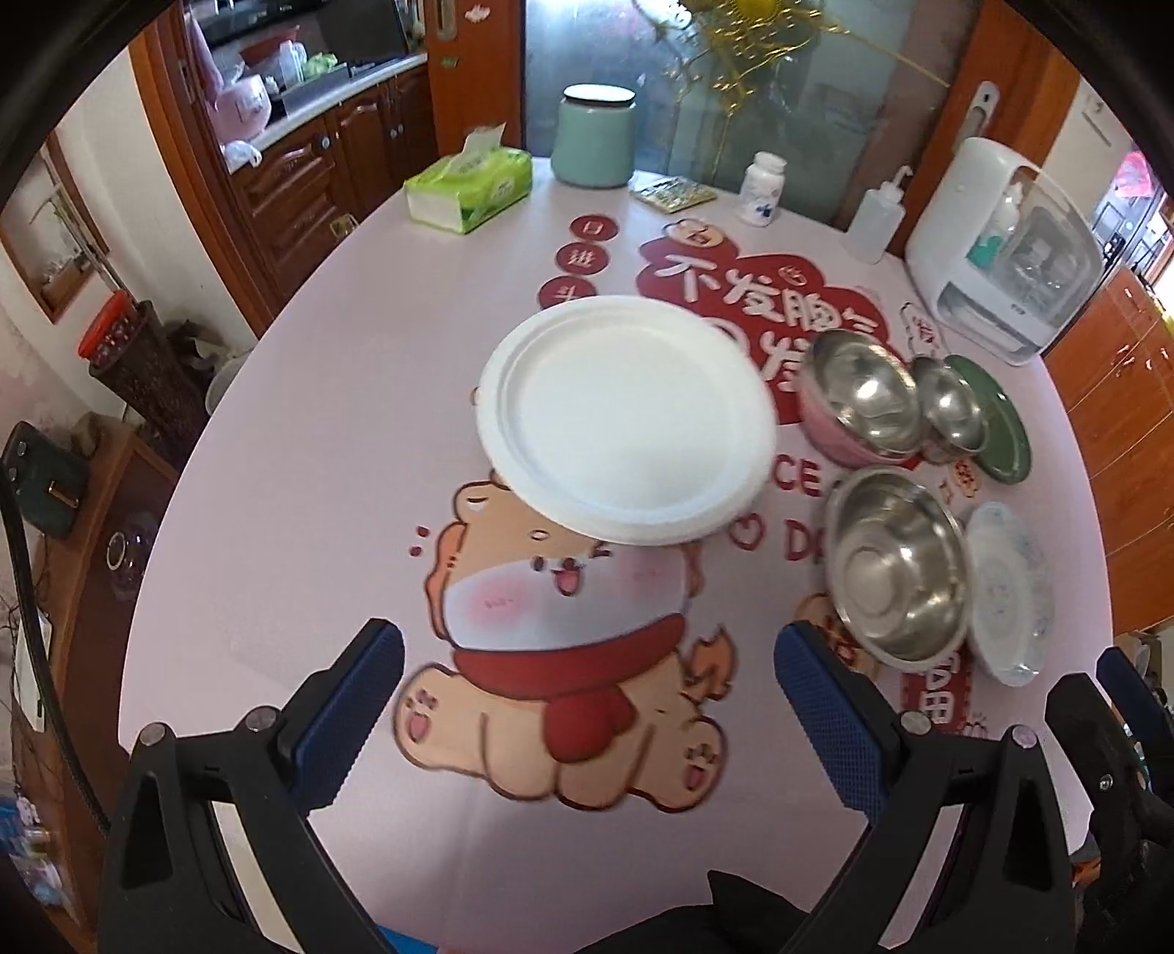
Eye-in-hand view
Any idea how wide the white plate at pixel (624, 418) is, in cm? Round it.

about 23cm

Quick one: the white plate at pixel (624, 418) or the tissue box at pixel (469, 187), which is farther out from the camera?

the tissue box

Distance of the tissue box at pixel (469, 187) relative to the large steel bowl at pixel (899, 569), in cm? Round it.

about 56cm

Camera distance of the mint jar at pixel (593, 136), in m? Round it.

about 0.43m

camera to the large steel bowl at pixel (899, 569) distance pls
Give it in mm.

about 299mm

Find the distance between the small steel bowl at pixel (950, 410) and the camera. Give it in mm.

about 331mm

